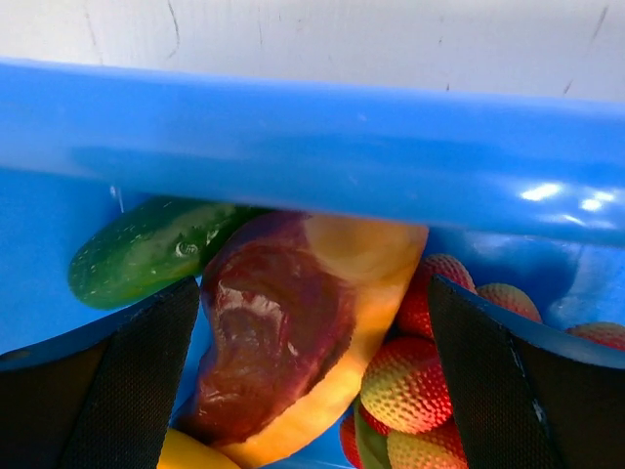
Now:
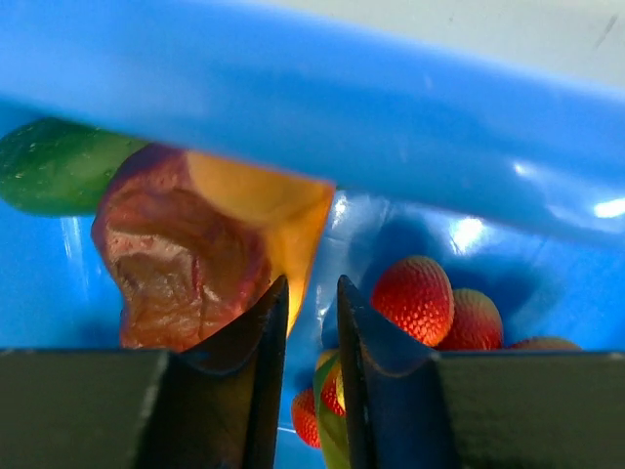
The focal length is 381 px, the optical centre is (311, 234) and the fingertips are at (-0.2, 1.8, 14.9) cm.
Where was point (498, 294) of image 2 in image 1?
[531, 285]
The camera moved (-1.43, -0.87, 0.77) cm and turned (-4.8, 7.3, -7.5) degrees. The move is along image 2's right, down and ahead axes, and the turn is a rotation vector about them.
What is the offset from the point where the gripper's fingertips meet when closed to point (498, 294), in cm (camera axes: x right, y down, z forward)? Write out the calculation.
In image 1: (531, 285)
Lens distortion: small
With the camera's turn undone = (531, 285) rotated by (4.8, -7.3, 7.5) degrees = (463, 274)
Shift in x = 463 - 498 = -35 px
Pixels from centre = 463 - 311 = 152 px
Depth = (focal length × move right - pixels from centre × move ahead) / shift = (381 × (-1.43) - 152 × 0.77) / (-35) = (-544.83 - 117.04) / (-35) = -661.87 / (-35) = 18.9 cm
Right of the camera = (x - centre x) × depth / focal length = (498 - 311) × 18.9 / 381 = 9.3 cm
Down from the camera = (y - centre y) × depth / focal length = (294 - 234) × 18.9 / 381 = 3.0 cm
Offset = (right, down, depth) - fingertips = (9.3, 3.0, 18.9) - (-0.2, 1.8, 14.9) = (9.5, 1.2, 4.0) cm
Between the fingers? no
